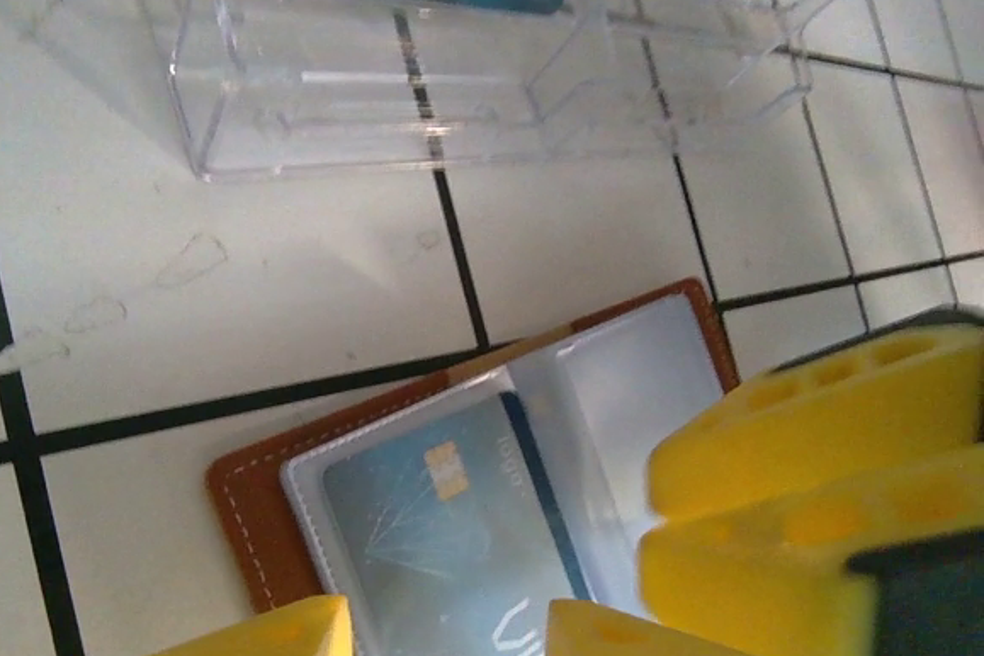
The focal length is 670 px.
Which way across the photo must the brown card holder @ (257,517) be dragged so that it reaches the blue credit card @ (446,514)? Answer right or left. right
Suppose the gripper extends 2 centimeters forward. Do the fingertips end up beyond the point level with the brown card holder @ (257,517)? No.
